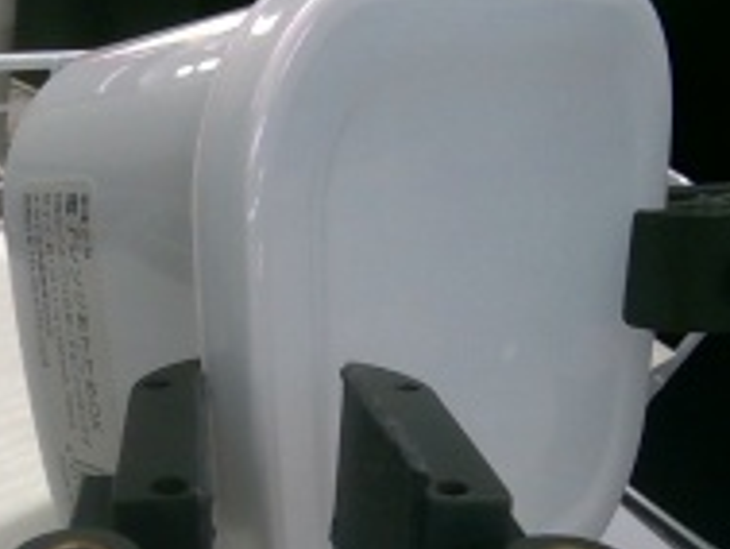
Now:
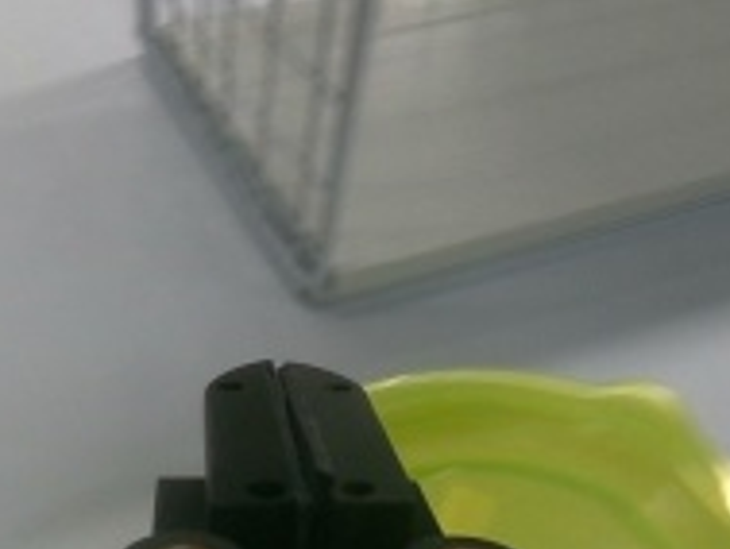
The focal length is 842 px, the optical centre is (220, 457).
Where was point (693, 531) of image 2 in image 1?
out of view
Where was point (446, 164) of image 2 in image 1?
out of view
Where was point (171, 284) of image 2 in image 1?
out of view
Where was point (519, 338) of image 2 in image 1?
out of view
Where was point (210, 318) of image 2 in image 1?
out of view
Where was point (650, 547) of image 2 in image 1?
out of view
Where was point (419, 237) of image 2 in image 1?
out of view
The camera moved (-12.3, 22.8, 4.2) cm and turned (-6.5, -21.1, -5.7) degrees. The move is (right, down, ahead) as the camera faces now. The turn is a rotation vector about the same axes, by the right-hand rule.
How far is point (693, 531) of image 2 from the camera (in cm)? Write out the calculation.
Same point in image 1: out of view, so can't triangulate
Estimated depth: about 20.8 cm
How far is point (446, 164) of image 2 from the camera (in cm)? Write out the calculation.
Same point in image 1: out of view, so can't triangulate
Estimated depth: about 27.0 cm
